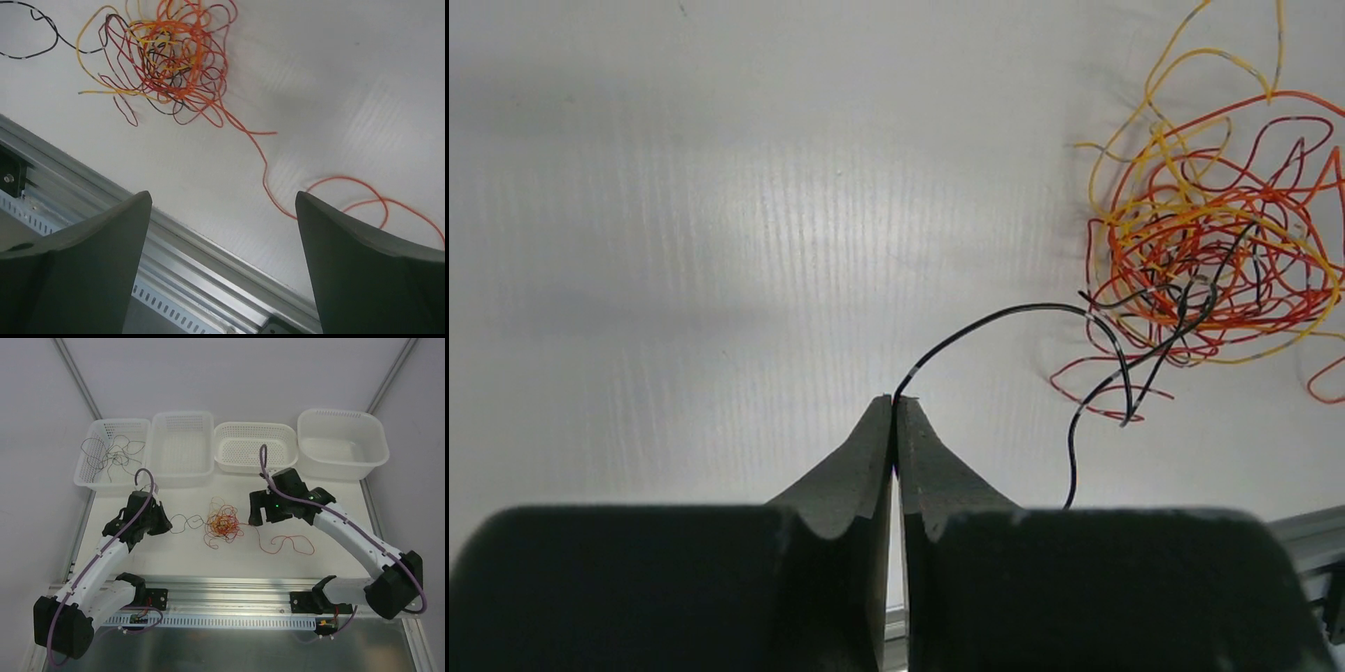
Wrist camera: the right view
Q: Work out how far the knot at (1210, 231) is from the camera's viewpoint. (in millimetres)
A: 266 mm
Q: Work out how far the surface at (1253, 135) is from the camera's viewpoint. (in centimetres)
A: 27.5 cm
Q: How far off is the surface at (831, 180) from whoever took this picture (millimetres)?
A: 217 mm
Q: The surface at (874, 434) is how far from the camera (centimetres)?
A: 10.8 cm
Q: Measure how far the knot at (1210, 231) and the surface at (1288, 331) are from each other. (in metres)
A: 0.113 m
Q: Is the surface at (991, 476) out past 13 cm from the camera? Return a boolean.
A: true
